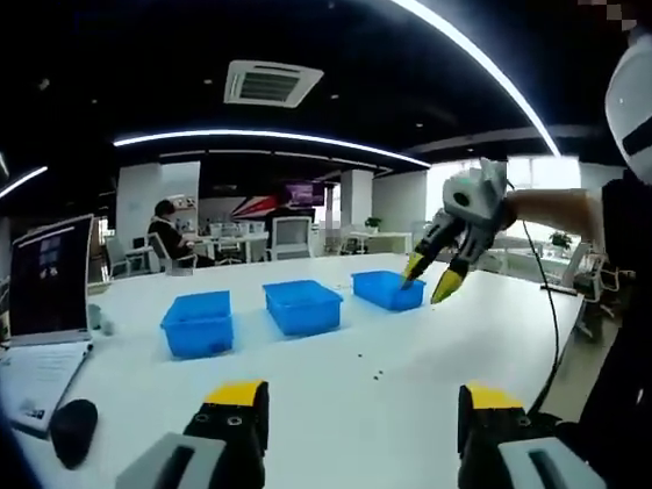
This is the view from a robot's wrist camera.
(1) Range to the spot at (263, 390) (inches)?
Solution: approximately 3.9 inches
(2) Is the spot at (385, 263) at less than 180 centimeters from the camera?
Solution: yes
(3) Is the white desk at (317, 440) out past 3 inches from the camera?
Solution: yes
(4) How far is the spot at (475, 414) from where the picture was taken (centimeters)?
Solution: approximately 6.2 centimeters
